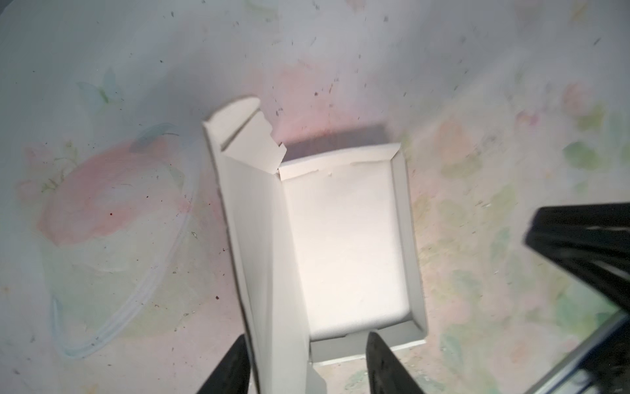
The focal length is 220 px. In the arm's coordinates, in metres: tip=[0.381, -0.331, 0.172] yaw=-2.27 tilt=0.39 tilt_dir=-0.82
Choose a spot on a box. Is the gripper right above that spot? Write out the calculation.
Box: pixel (318, 214)
Where the gripper would land: (297, 250)
Error right in the picture ≈ 0.025 m
Error up in the picture ≈ 0.040 m
Picture right, in the arm's axes = (cos(yaw), sin(yaw)) = (cos(-2.27), sin(-2.27)) = (-0.644, -0.765)
Picture up, in the arm's axes = (-sin(yaw), cos(yaw)) = (0.765, -0.644)
Move = error right × picture right + error up × picture up = 0.025 × (-0.644, -0.765) + 0.040 × (0.765, -0.644) = (0.015, -0.045) m
New position = tip + move = (0.381, -0.331) + (0.015, -0.045) = (0.396, -0.376) m
Length of the move = √(0.015² + (-0.045)²) = 0.047 m
Lined up (within 0.02 m)? 0.047 ≥ 0.02, so no
